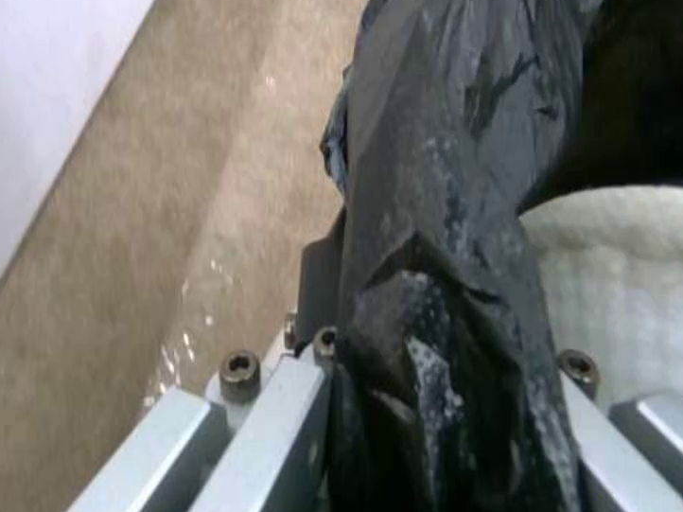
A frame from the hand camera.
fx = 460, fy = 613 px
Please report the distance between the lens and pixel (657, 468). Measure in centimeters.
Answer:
8.3
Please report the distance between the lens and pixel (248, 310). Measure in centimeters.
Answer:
45.9
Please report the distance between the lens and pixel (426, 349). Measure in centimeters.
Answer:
8.6
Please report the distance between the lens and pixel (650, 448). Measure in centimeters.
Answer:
8.5
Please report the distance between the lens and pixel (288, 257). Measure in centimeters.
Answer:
49.5
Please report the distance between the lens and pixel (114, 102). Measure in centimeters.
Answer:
50.0
